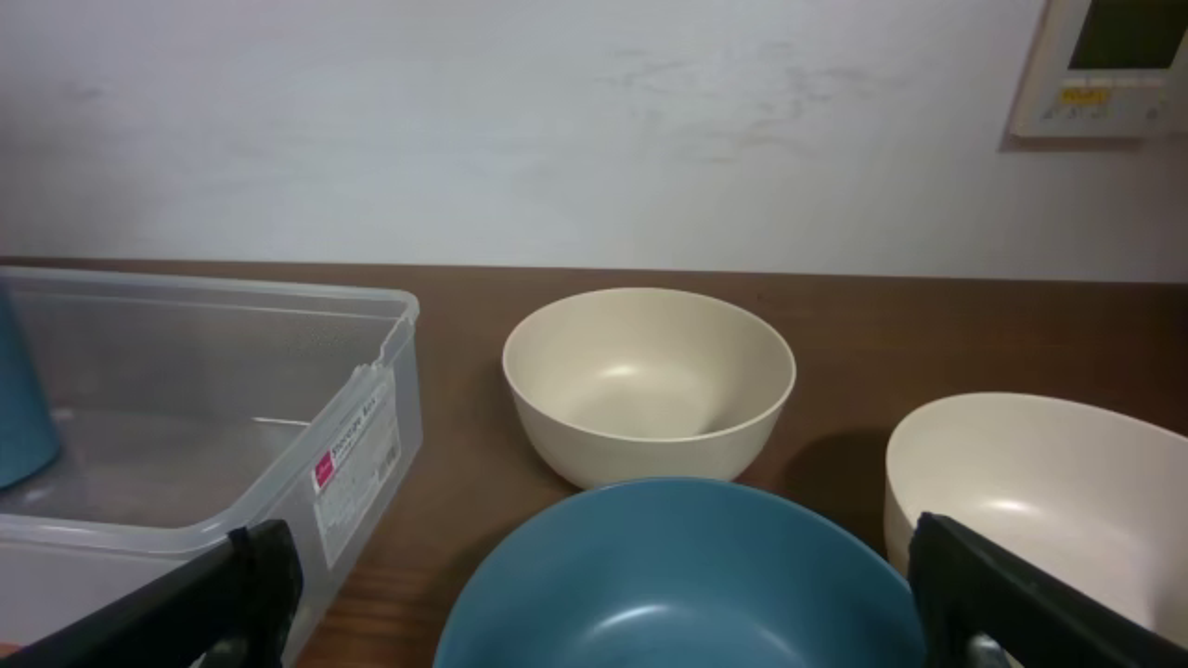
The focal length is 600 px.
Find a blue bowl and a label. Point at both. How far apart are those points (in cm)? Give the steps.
Blue bowl: at (674, 572), depth ≈ 26.4 cm
Label: at (357, 464), depth ≈ 28.4 cm
Gap in the image plane ≈ 15.3 cm
Depth gap = 28.4 − 26.4 = 2.0 cm
Total distance = √(gap in the image plane² + depth gap²) = √(15.3² + 2.0²) = 15.4 cm
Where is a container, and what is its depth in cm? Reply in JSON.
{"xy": [229, 386], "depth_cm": 38.9}
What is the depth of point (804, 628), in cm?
24.4
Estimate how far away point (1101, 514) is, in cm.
30.2
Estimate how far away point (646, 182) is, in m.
0.592
